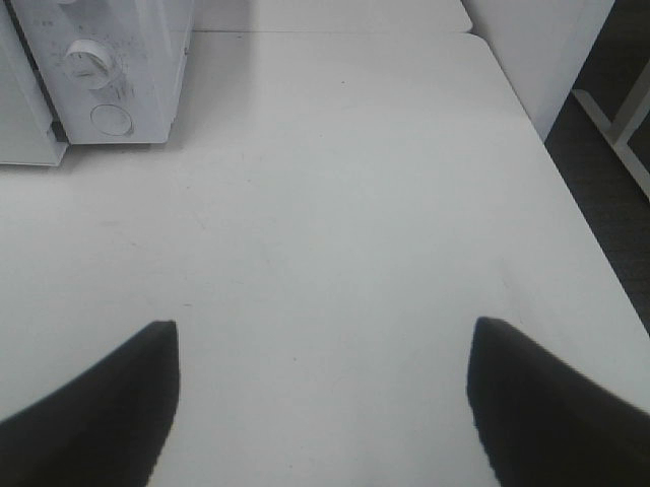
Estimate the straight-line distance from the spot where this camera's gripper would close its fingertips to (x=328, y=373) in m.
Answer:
0.27

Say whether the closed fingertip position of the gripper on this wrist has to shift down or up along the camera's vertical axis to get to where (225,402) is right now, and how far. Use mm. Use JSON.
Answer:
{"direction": "down", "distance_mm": 95}

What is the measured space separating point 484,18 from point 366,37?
167 mm

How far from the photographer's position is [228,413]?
1.164ft

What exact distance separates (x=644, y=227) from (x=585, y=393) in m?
1.66

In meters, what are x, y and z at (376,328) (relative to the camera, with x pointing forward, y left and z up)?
(0.403, -0.041, -0.083)

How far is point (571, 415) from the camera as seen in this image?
0.258 ft

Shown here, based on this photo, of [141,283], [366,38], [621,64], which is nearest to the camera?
[141,283]

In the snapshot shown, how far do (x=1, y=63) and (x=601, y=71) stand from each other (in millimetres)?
2195

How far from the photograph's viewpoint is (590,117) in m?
1.82

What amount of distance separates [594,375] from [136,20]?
1.472ft

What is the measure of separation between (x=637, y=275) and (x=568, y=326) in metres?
1.15

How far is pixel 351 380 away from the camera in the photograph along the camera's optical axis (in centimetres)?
37.4

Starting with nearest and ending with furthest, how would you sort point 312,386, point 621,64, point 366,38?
point 312,386 < point 366,38 < point 621,64

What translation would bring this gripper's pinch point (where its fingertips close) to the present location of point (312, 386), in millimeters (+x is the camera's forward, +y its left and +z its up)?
(249, 9, -87)

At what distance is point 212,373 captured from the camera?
14.66 inches

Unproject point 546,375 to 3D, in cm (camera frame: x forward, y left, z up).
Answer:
(9.0, -3.9, -2.7)

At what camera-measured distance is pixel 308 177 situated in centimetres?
50.9

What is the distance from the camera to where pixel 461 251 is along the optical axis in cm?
45.8

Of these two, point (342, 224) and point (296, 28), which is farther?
point (296, 28)

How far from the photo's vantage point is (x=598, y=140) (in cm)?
174.9

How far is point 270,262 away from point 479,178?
23.6cm

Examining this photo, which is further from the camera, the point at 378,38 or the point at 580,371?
the point at 378,38

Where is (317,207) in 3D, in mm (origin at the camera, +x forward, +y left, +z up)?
(483, 7, 16)

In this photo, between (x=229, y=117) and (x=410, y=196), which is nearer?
(x=410, y=196)

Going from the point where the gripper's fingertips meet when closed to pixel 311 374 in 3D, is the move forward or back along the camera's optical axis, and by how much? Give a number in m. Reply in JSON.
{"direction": "forward", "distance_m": 0.255}

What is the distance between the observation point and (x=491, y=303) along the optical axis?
42.4 cm
